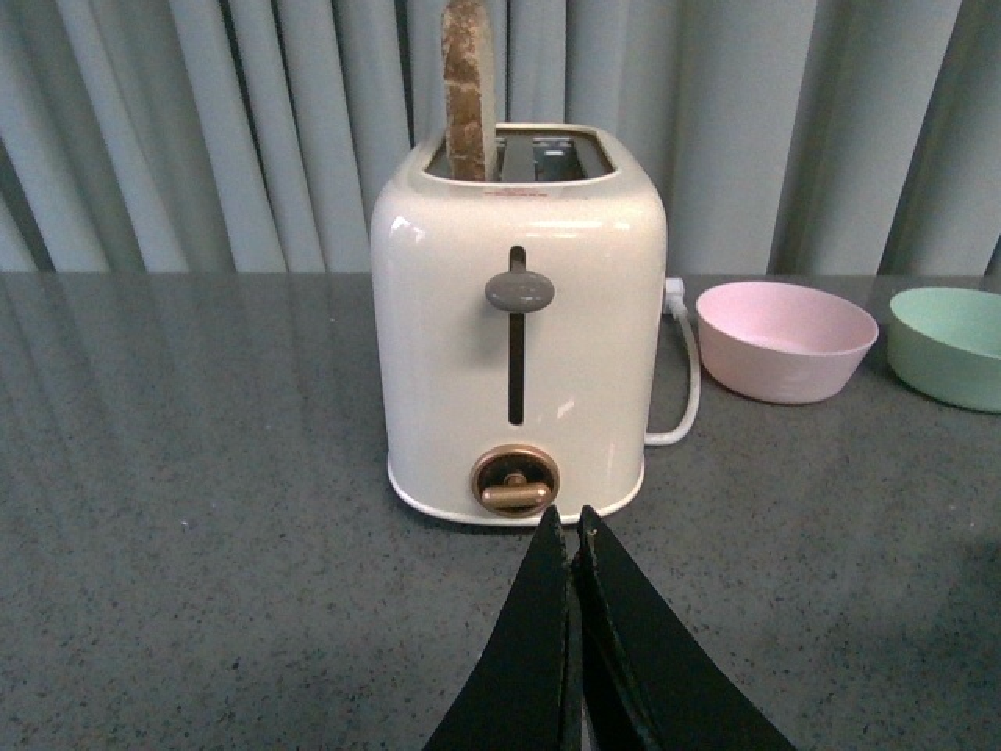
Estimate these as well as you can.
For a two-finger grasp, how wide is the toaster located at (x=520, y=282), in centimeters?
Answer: 11.8 cm.
